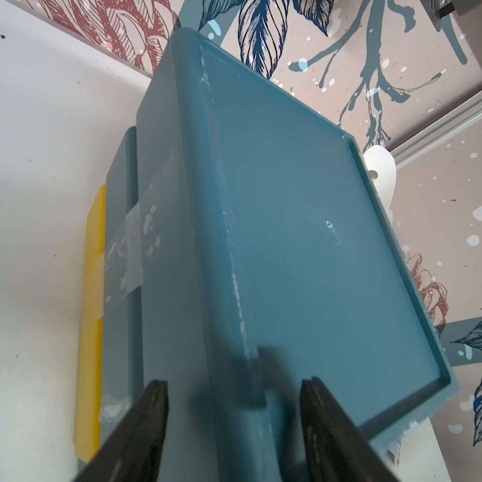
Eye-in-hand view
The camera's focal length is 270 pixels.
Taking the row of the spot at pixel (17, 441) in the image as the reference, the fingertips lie above it.
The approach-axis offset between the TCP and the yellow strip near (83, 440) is 51 millimetres.
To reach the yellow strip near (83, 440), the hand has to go left.
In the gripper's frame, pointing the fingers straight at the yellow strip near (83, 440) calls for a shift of 111 millimetres to the left and 127 millimetres down.
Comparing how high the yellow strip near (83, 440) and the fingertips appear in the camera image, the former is lower.
